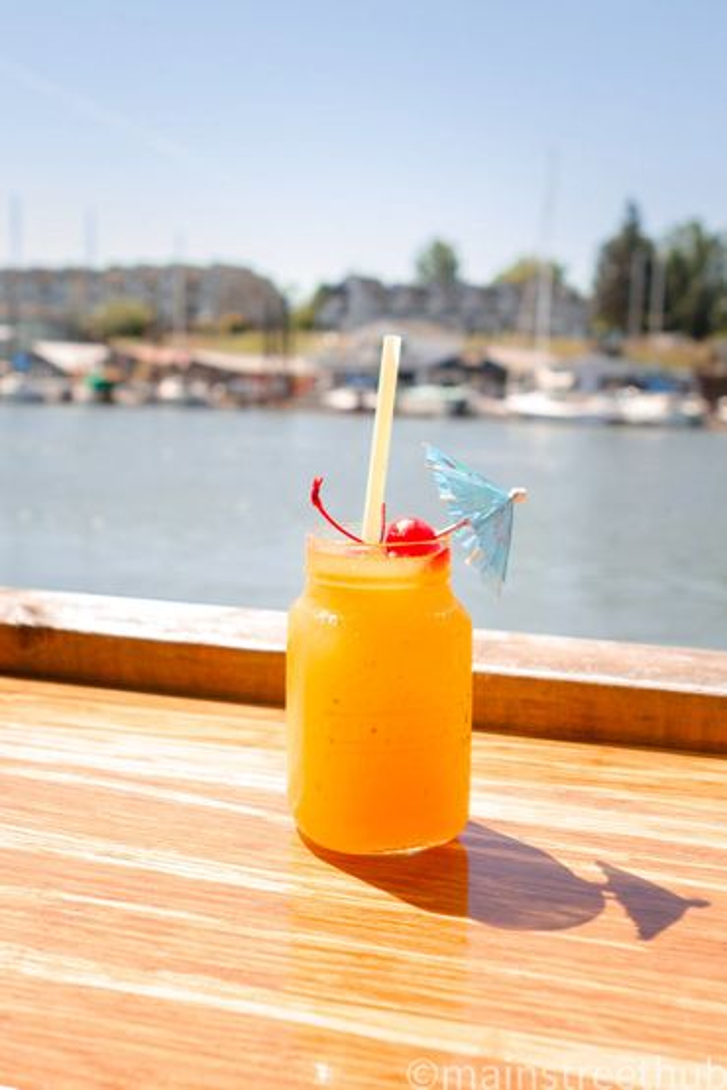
max dimension of the maraschino cherry at x=390, y=535: 0.06 metres
width of the orange drink at x=378, y=700 in scene: 0.07 metres
the orange drink at x=378, y=700 end-to-end length: 0.12 metres
the maraschino cherry at x=390, y=535 to the orange drink at x=378, y=700 dist: 0.07 metres
